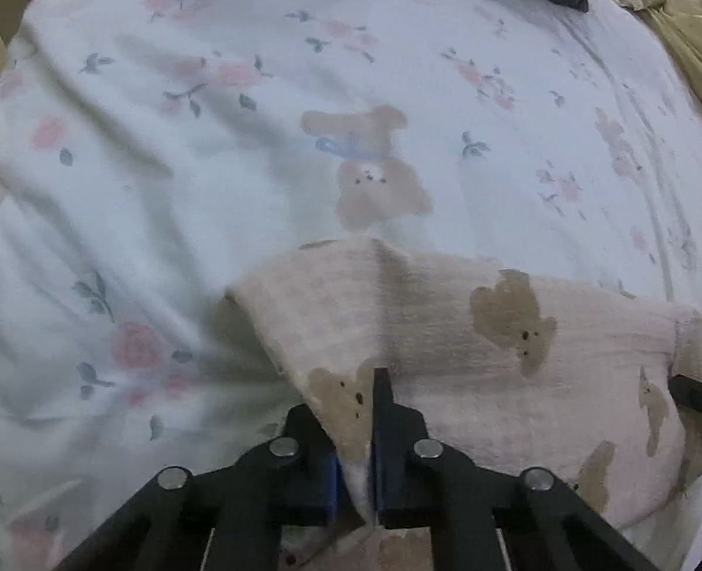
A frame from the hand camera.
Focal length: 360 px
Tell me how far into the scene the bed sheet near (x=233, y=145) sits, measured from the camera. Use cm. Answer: 11.4cm
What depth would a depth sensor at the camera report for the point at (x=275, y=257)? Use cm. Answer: 11.0cm
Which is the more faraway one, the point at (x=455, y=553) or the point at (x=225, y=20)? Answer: the point at (x=225, y=20)
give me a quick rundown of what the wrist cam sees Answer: A black two-jaw gripper at the bottom of the frame is at the edge of a pale pinkish cloth printed with brown bears. The cloth lies on a white sheet patterned with pink flowers, leaves and bears. Bits of yellowish material show at the top corners.
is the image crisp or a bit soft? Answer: It's a bit soft, with fine detail smeared and fairly dim lighting.
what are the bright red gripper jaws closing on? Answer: The jaws are black, and they're at a pale bear-print cloth.
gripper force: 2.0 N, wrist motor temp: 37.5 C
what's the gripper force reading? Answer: 2.0 N
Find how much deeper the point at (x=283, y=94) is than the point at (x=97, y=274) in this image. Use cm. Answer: 3.7cm
